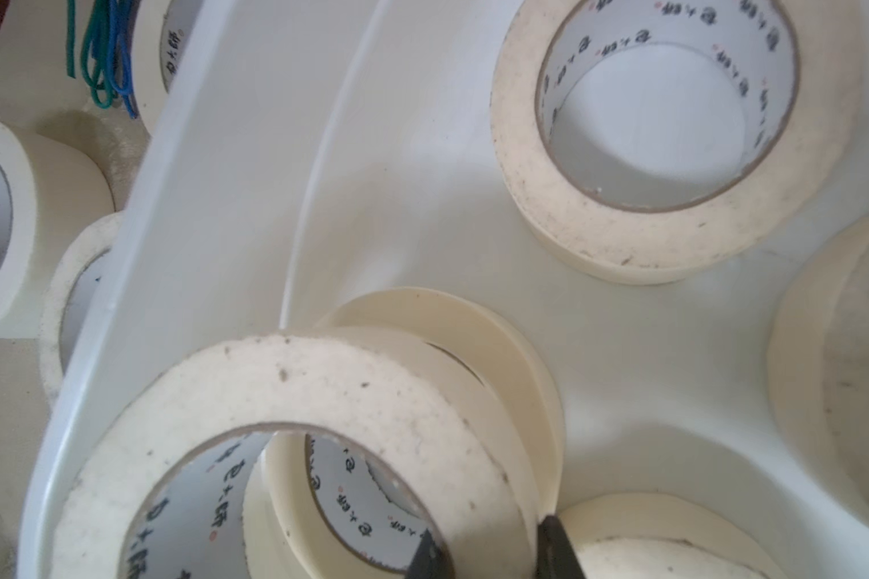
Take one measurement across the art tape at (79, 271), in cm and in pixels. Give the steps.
Real size ~ 8.0 cm
Edges: (40, 375), (98, 220)
Size in pixels = sqrt((98 - 40)**2 + (375 - 220)**2) = 165 px
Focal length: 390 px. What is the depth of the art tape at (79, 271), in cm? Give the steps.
Distance = focal length * real size / size in pixels = 390 * 8.0 / 165 = 18.9 cm
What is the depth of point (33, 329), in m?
0.225
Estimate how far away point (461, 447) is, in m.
0.077
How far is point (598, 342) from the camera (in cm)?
16.2
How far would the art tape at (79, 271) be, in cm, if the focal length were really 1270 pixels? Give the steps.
Distance = focal length * real size / size in pixels = 1270 * 8.0 / 165 = 61.6 cm
